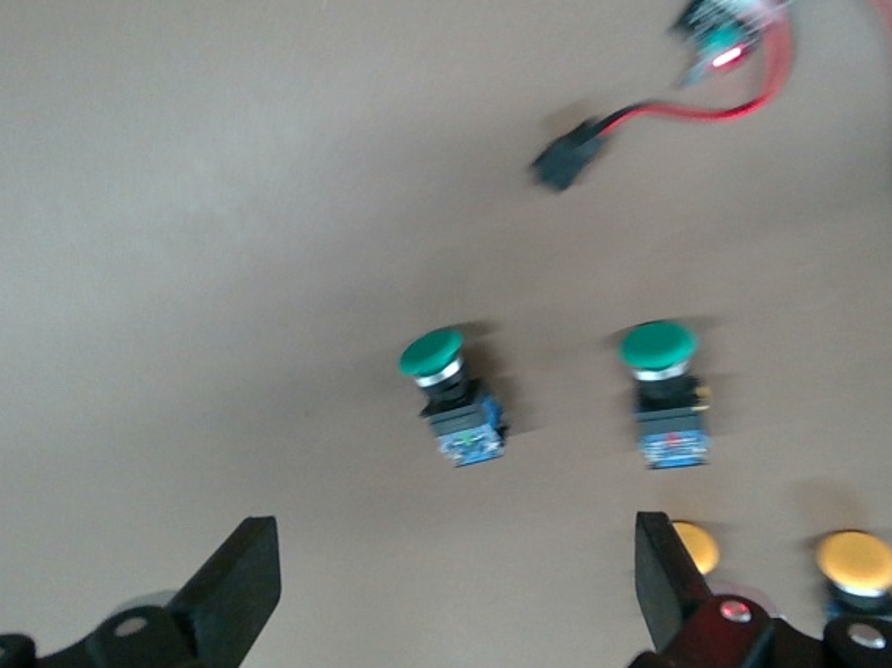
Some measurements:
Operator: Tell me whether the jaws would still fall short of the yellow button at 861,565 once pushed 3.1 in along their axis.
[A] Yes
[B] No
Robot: [A]
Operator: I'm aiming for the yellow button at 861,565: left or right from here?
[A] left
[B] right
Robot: [B]
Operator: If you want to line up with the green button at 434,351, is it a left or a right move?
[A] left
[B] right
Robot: [A]
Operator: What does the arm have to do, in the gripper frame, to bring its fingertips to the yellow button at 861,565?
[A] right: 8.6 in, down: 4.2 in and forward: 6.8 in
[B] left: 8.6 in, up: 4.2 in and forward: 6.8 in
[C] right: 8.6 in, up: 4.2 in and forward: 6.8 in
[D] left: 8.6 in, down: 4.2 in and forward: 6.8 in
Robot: [A]
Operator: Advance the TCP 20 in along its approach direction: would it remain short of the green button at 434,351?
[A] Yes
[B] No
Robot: [B]
